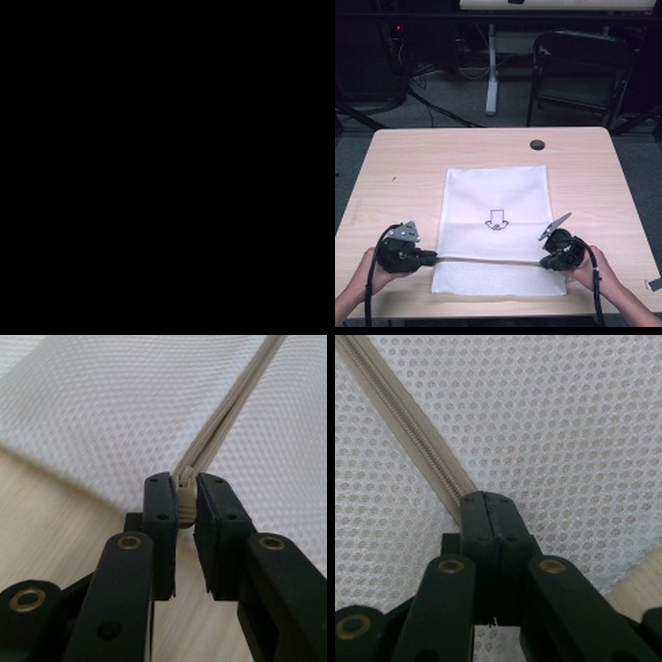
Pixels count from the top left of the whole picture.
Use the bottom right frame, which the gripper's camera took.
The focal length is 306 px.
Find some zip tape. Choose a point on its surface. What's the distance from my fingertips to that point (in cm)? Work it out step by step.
Where the fingertips would meet: pixel (481, 518), depth ≈ 11.2 cm
Zip tape: pixel (403, 410), depth ≈ 12.1 cm
Ahead = object depth - fingertip depth = 12.1 - 11.2 = 0.9 cm
Right of the fingertips ≈ -3.1 cm
Down from the fingertips ≈ -4.3 cm
Total distance = √(ahead² + right² + down²) = √(0.9² + (-3.1)² + (-4.3)²) = 5.4 cm
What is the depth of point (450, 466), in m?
0.12
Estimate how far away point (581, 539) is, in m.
0.11
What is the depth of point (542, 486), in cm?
11.2
